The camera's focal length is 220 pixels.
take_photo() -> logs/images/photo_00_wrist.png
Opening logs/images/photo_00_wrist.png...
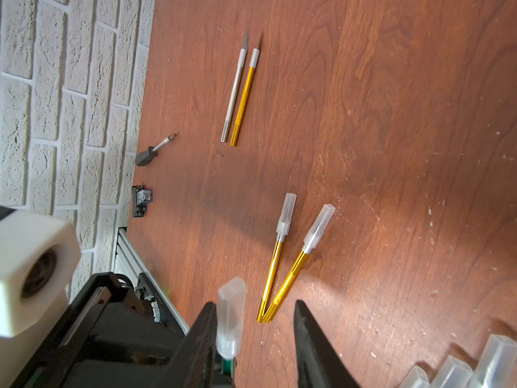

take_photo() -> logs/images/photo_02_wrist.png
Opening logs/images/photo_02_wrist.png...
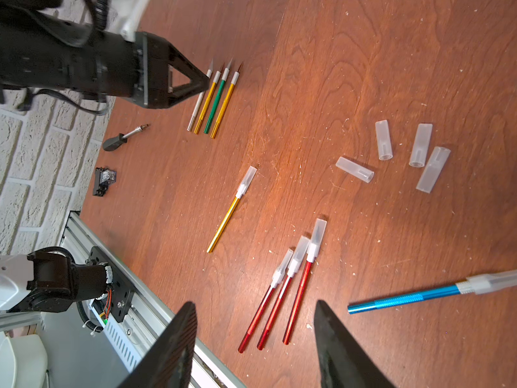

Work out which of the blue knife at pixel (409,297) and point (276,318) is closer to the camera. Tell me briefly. The blue knife at pixel (409,297), I think.
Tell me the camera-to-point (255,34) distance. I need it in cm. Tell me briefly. 36.0 centimeters.
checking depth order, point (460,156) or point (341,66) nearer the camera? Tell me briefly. Point (460,156) is the nearer one.
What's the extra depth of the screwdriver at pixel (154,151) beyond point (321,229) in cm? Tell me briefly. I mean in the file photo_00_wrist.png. Looks like 26.8 centimeters.
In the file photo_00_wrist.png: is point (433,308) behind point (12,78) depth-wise no
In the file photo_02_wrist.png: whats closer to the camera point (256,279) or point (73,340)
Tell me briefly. Closer: point (256,279)
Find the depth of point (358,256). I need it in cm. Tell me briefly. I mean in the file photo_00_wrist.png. It's 17.9 centimeters away.
